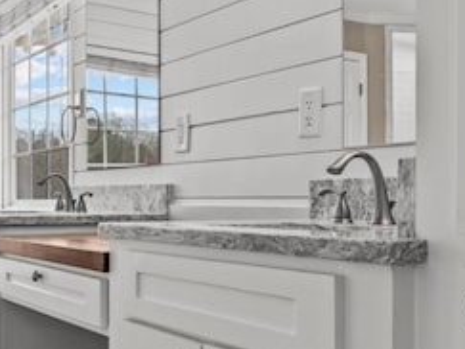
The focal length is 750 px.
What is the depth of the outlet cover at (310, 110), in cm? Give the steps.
Edge pixels: (310, 88), (310, 138)
Actual size: about 12.8 cm
Size in the image = 138 - 88 = 50 px
Depth = focal length * actual size / size in the image = 750 * 12.8 / 50 = 192.0 cm
